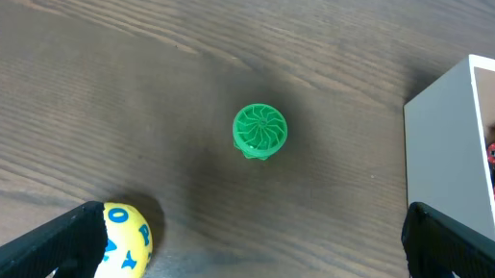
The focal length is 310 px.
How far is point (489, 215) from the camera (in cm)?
20.7
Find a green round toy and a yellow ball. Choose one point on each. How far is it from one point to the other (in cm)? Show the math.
Green round toy: at (259, 123), depth ≈ 29.5 cm
Yellow ball: at (123, 265), depth ≈ 20.3 cm
Gap across the image ≈ 12.8 cm
Depth gap = 29.5 − 20.3 = 9.2 cm
Total distance = √(gap across the image² + depth gap²) = √(12.8² + 9.2²) = 15.8 cm
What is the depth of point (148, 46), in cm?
34.7
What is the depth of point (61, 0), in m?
0.358
